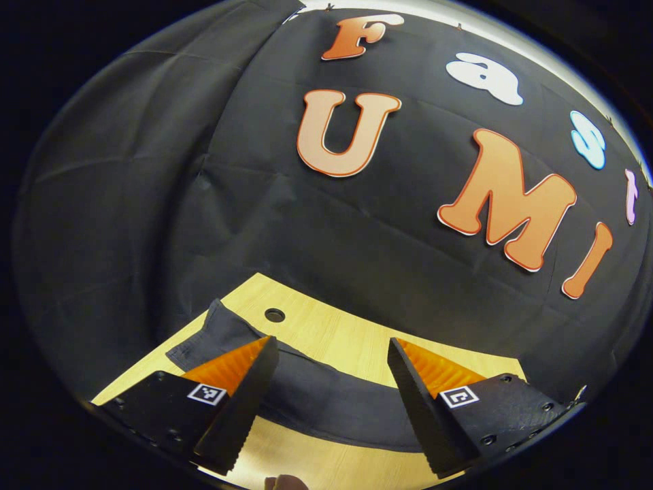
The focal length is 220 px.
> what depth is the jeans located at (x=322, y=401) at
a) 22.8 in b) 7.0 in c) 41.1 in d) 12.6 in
d
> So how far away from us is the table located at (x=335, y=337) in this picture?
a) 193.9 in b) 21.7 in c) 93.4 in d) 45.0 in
b
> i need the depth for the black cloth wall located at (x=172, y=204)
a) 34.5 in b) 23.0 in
b
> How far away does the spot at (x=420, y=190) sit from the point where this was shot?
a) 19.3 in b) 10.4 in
a
